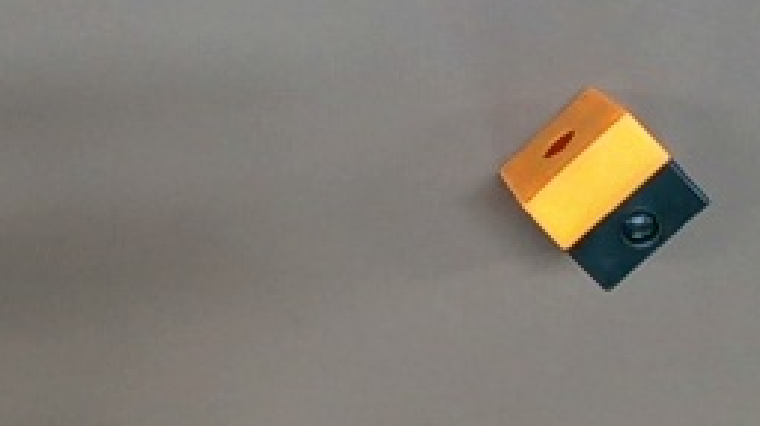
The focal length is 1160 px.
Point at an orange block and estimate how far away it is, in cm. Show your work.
Location: (579, 168)
Edge pixels: (528, 213), (633, 120)
Span in the image = sqrt((633 - 528)**2 + (213 - 120)**2) = 140 px
True span ~ 7.1 cm
Depth = focal length * true span / span in the image = 1160 * 7.1 / 140 = 58.8 cm
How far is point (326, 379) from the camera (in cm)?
69.2
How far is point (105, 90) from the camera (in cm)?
66.9
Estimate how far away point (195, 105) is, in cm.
66.8
